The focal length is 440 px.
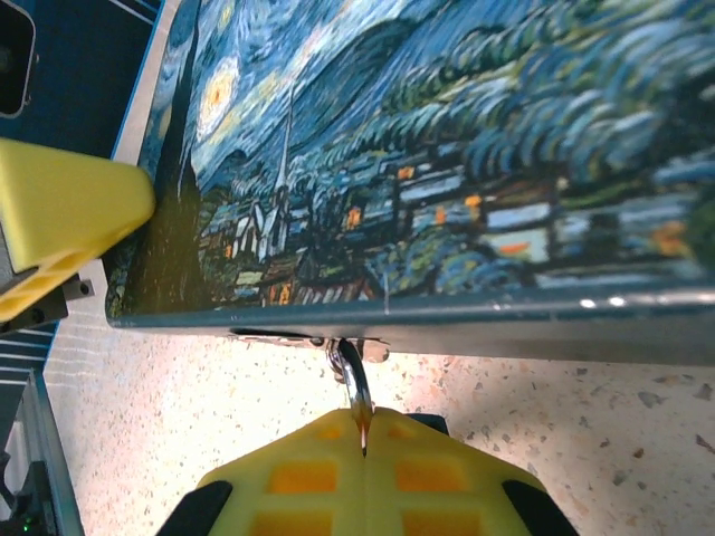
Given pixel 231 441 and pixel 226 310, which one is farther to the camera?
pixel 231 441

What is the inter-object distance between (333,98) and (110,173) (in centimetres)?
8.4

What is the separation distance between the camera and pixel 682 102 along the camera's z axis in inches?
1.40

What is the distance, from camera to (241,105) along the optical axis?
0.325ft

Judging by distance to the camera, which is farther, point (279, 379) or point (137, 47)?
point (137, 47)

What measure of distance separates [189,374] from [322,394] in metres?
0.121

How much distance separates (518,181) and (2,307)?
0.471 feet

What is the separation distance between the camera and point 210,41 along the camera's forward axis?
4.95 inches

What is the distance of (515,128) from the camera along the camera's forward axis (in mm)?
46

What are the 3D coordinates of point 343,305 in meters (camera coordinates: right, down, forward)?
(-0.002, 0.005, 0.060)

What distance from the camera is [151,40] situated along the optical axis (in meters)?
0.626

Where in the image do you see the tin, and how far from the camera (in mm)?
(447, 168), 52 mm

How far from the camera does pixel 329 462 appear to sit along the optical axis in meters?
0.071

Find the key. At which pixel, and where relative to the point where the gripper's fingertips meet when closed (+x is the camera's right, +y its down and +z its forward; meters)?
(354,385), offset (-0.002, -0.012, -0.004)

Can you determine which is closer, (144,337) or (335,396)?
(335,396)

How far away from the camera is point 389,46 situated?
6.5 centimetres

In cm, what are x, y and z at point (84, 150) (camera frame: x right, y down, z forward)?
(-38.6, -17.2, 60.8)

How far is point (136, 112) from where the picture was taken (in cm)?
52.9
